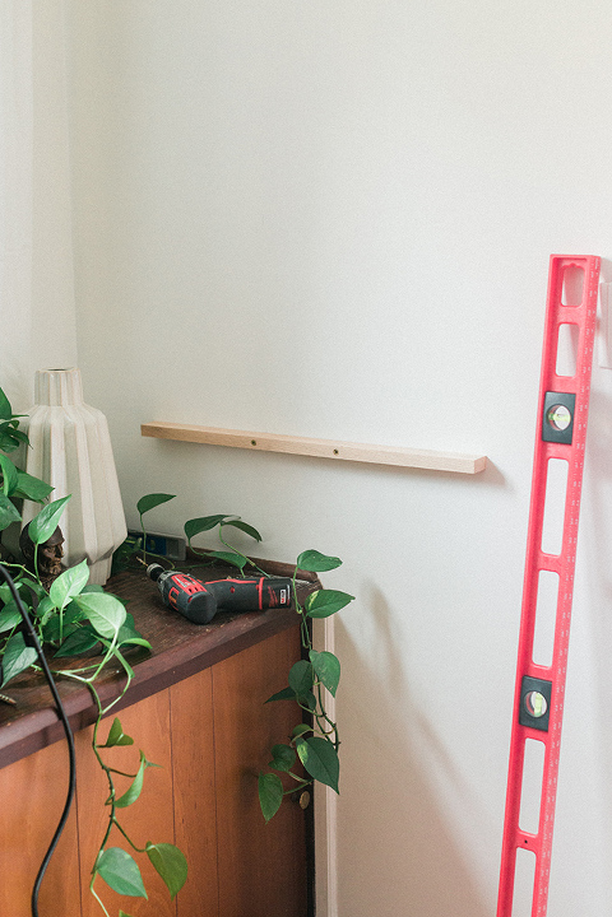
Any idea how far the green leaf at (x=168, y=866) is from the cordless drill at (x=218, y=594), in centimetres? Just the number.
37

Checking: how far is the spot at pixel (x=75, y=454) from my camera right now, in centimetres? Just the number.
168

How far is the white ceramic vase at (x=75, y=470) away from the wooden shelf ledge at (x=316, y=448), in centimetres? Just the number.
34

I want to know how far the spot at pixel (x=444, y=7) is from the spot at pixel (x=179, y=232). Use centimetres. Just the number.
52

Seen from the camera, which is farther off, the green leaf at (x=168, y=866) or the white ceramic vase at (x=75, y=470)?
white ceramic vase

